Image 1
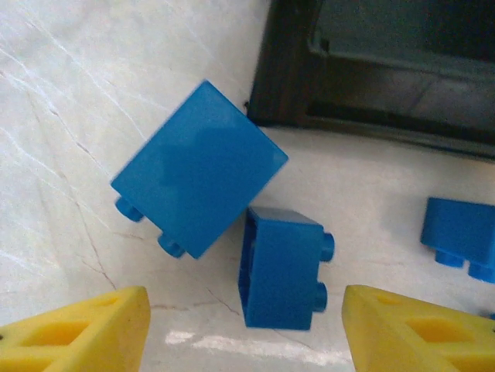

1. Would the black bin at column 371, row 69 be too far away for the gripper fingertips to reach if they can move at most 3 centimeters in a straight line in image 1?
Yes
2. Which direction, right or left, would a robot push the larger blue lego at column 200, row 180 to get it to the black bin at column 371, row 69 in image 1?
right
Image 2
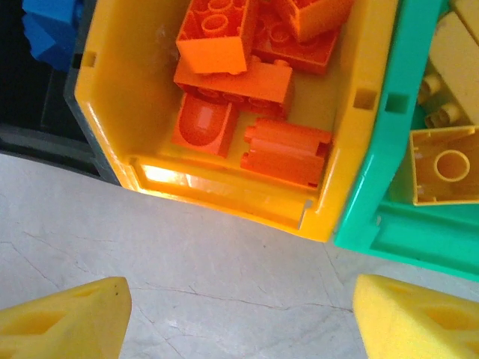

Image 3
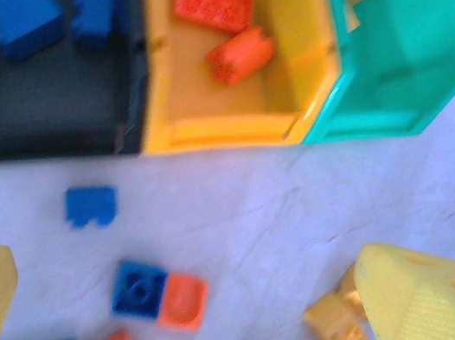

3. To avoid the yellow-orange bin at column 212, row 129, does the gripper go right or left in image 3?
left
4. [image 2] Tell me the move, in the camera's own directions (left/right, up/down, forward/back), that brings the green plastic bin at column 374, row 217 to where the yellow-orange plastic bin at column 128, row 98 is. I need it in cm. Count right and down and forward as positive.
(-11.1, -5.6, +2.4)
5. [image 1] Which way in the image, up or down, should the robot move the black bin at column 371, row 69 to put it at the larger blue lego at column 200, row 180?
down
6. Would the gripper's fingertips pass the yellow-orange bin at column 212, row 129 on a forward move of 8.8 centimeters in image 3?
No
